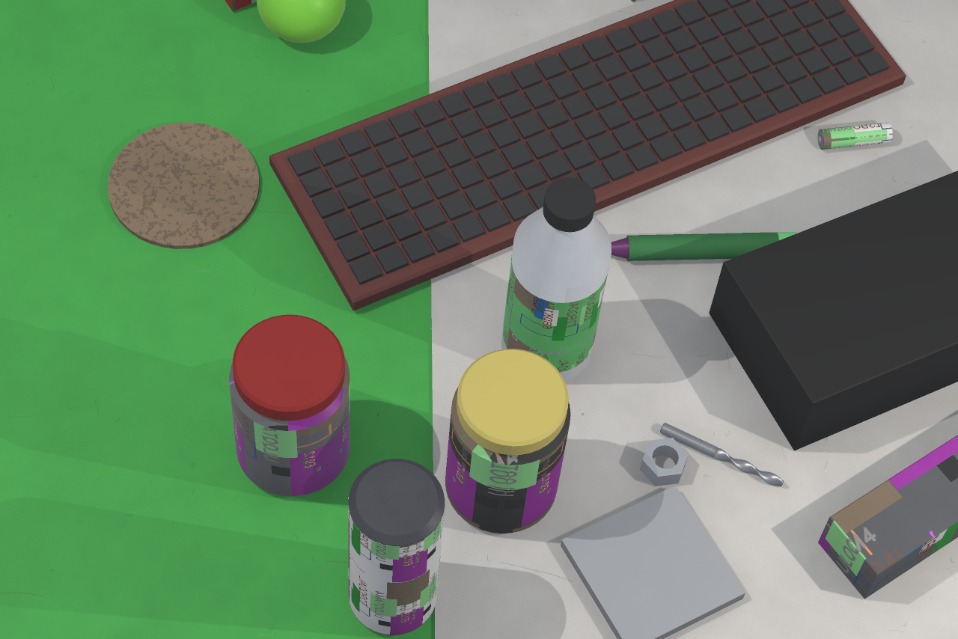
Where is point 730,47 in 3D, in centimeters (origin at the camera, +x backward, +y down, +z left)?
(-145.8, -19.3, -17.8)

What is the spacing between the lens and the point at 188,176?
1391 millimetres

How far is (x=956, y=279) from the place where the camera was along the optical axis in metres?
1.31

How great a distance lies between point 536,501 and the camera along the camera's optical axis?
1.24m

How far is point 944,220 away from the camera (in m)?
1.33

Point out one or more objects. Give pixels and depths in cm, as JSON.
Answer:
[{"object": "tile", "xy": [652, 568], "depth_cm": 125.1}, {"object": "marker", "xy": [692, 245], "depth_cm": 136.6}]

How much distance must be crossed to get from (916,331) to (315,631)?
1.362ft

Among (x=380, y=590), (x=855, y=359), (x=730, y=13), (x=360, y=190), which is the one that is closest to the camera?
(x=380, y=590)

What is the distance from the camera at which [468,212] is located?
1.37m

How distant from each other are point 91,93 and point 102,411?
0.827 ft

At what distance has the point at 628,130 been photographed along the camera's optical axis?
4.632ft

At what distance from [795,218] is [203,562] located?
46.5cm

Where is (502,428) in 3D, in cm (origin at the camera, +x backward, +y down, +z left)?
(-117.2, 6.2, -1.3)

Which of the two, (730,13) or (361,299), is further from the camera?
(730,13)

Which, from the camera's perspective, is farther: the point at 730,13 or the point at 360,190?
the point at 730,13

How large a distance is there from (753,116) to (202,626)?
0.52m

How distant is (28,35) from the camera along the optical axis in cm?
145.1

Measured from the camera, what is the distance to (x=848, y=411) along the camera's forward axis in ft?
4.25
